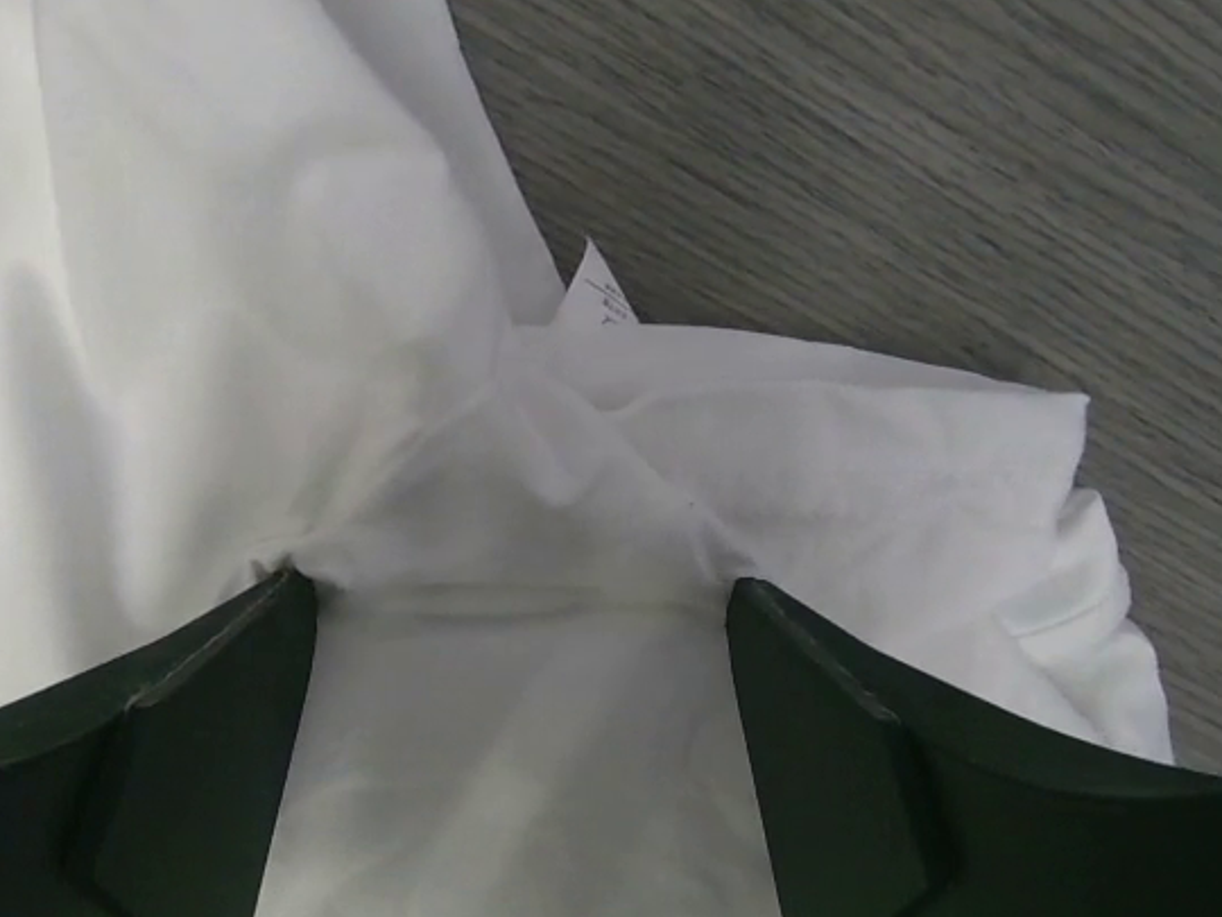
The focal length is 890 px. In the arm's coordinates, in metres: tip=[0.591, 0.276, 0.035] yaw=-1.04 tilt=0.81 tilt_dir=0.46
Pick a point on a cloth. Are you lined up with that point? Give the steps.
Cloth: pixel (184, 288)
Going straight down, the gripper lands at: (516, 597)
Error right in the image ≈ -0.051 m
Error up in the image ≈ 0.050 m
Image right, in the arm's axes = (cos(yaw), sin(yaw)) = (cos(-1.04), sin(-1.04)) = (0.506, -0.862)
Image up, in the arm's axes = (-sin(yaw), cos(yaw)) = (0.862, 0.506)
Move = error right × image right + error up × image up = -0.051 × (0.506, -0.862) + 0.050 × (0.862, 0.506) = (0.017, 0.069) m
Goal = tip + move = (0.591, 0.276) + (0.017, 0.069) = (0.608, 0.345) m
Distance to move = √(0.017² + 0.069²) = 0.071 m
Lined up (within 0.02 m)? 0.071 ≥ 0.02, so no
